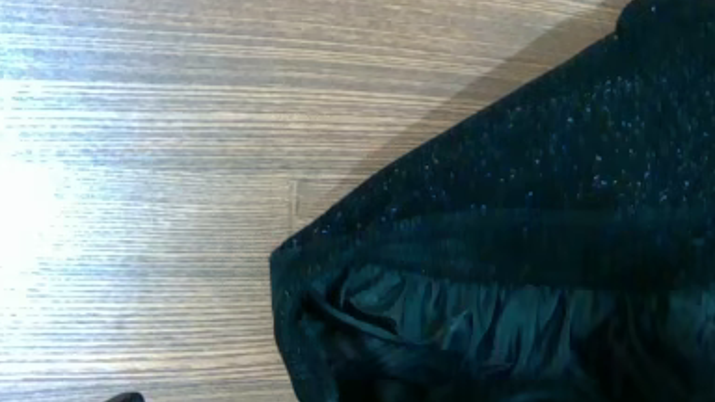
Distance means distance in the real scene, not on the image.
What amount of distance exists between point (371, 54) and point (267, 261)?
0.121 m

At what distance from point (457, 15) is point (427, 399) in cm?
20.7

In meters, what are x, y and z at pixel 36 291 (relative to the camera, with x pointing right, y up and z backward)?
(-0.143, -0.041, -0.296)

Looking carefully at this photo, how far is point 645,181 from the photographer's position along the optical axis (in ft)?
0.995

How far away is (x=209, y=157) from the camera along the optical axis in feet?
1.019

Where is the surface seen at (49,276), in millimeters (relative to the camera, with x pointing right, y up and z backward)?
(-138, -34, -297)

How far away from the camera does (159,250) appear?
0.305 metres

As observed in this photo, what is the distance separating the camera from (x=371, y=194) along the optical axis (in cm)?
30.6

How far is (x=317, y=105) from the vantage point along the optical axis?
0.320 metres

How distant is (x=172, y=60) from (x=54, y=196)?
82 mm

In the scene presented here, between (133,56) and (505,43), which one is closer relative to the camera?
(133,56)

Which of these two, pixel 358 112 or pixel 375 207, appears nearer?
pixel 375 207

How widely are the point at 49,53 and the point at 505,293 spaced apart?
0.242 m

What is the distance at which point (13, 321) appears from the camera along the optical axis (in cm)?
29.4

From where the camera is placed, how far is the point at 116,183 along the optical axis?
0.303m

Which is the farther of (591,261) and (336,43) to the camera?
(336,43)

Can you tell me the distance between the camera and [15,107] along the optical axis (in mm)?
297

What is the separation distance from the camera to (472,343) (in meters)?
0.302

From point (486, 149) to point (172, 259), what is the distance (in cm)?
16.3

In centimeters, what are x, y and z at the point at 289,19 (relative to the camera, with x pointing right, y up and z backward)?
(-3.3, 9.3, -31.9)

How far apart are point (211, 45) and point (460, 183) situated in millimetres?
141
